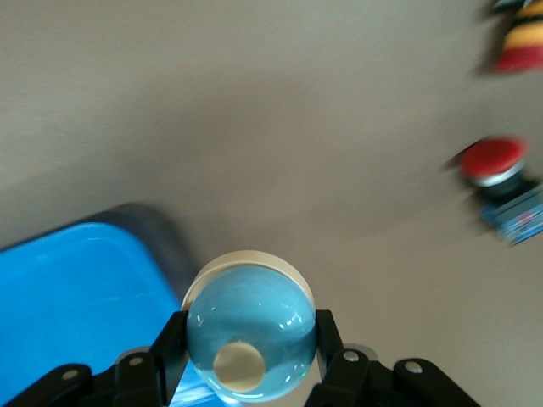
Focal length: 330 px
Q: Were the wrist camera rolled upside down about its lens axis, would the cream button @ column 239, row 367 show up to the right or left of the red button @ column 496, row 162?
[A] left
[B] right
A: B
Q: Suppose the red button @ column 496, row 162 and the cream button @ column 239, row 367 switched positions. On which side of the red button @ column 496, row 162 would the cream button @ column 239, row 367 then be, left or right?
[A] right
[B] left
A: A
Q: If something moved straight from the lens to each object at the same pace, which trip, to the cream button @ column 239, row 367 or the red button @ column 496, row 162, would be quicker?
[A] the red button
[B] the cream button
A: B
